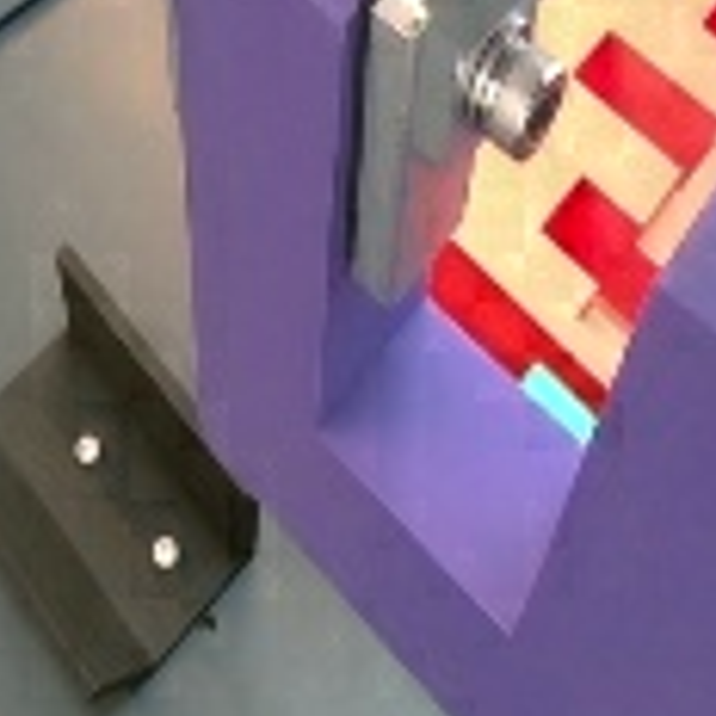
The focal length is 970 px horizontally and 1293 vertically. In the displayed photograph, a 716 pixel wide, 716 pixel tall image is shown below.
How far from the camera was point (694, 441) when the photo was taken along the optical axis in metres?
0.104

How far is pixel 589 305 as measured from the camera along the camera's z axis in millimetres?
420

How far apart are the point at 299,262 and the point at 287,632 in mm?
271

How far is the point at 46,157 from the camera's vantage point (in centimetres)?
48.2

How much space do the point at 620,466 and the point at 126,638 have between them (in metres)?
0.296

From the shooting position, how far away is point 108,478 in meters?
0.407

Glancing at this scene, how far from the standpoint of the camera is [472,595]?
153mm

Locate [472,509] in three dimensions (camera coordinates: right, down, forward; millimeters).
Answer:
(18, 19, 160)

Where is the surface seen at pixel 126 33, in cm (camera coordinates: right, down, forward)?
(-12.8, -13.5, 52.2)

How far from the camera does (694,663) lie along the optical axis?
0.122m

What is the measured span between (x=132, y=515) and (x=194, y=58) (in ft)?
0.943

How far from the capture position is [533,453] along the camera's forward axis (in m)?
0.166

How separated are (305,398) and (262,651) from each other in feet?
0.810

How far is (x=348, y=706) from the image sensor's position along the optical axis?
385 mm

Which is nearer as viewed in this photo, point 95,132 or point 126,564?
point 126,564

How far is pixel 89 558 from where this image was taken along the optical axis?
391 millimetres

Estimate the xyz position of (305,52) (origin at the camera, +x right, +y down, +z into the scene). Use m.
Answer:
(-0.007, -0.028, 0.118)

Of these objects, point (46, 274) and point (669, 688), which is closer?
point (669, 688)

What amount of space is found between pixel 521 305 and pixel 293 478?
0.804ft

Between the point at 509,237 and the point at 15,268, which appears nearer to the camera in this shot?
the point at 509,237

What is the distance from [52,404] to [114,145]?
122mm

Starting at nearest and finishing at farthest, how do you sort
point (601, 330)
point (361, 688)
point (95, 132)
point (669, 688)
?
point (669, 688)
point (361, 688)
point (601, 330)
point (95, 132)

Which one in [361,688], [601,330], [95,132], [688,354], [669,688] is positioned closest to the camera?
[688,354]
